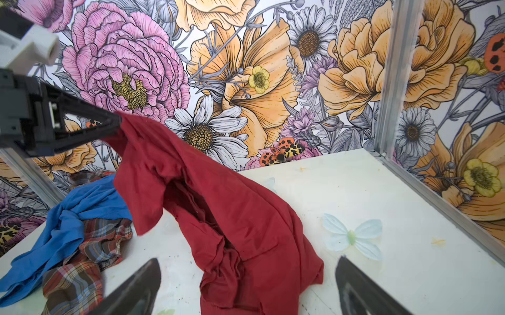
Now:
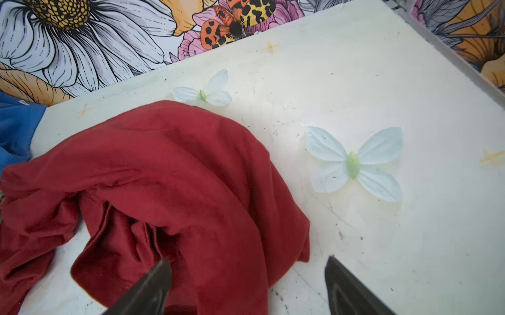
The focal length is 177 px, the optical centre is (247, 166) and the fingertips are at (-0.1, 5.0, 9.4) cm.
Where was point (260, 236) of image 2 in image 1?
[299, 256]
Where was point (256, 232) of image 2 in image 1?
[297, 252]
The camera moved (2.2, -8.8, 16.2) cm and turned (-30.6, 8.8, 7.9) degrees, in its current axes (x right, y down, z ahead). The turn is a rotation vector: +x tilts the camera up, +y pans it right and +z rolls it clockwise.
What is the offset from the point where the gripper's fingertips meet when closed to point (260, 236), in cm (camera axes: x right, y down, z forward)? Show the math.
Same point in image 1: (299, 256)
Lens distortion: small
With the camera's turn undone = (299, 256) rotated by (30.6, -8.8, -7.9) degrees = (271, 149)
Disparity in y = 149 - 236 = -87 px
Pixels from centre = 149 - 166 = -17 px
Depth = (focal length * move down - pixels from centre * move ahead) / disparity = (177 * (-8.8) - (-17) * 16.2) / (-87) = (-1557.6 - (-275.4)) / (-87) = -1282.2 / (-87) = 14.7 cm
Right of the camera: about 1.1 cm
Down from the camera: about 5.5 cm
Offset = (right, down, depth) - fingertips = (1.1, 5.5, 14.7) - (-0.1, 5.0, 9.4) = (1.2, 0.5, 5.3) cm
If I closed now, would that point be between the fingertips? no
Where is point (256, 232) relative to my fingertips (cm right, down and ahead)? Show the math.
Same point in image 1: (297, 252)
Lens distortion: small, but non-square pixels can throw off triangulation
Estimated depth: about 14.6 cm
Right of the camera: about 0.7 cm
Down from the camera: about 5.1 cm
Offset = (right, down, depth) - fingertips = (0.7, 5.1, 14.6) - (-0.1, 5.0, 9.4) = (0.8, 0.1, 5.2) cm
If I closed now, would that point be between the fingertips? no
